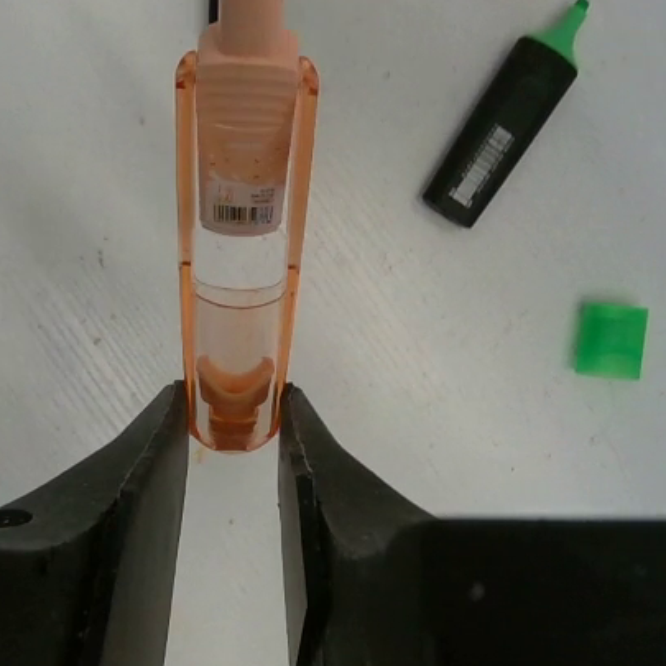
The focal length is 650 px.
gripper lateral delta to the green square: right by 0.150m
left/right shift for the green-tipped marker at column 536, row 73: right by 0.111m
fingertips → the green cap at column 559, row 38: 0.205m
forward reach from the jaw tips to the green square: 0.082m
